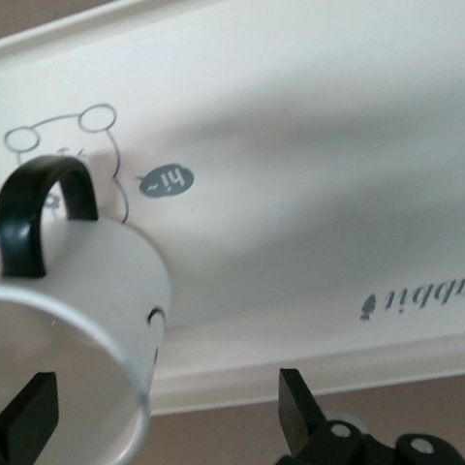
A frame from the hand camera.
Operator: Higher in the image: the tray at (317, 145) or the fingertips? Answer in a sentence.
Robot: In the image, the tray at (317, 145) appears higher than the fingertips.
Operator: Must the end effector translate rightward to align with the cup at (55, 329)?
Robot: nope
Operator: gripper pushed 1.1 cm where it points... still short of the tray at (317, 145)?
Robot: yep
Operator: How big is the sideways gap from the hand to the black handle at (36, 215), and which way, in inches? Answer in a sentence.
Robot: To line the gripper up with the black handle at (36, 215), it needs to move 1.7 in to the left.
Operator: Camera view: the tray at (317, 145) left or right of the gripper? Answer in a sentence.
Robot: Compared with the jaws, the tray at (317, 145) is off to the right.
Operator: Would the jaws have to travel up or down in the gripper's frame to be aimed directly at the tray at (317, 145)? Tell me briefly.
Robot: It's up.
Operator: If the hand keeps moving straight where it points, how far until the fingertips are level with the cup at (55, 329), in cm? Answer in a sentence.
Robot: To be level with the cup at (55, 329), the gripper must still advance 5.4 cm.
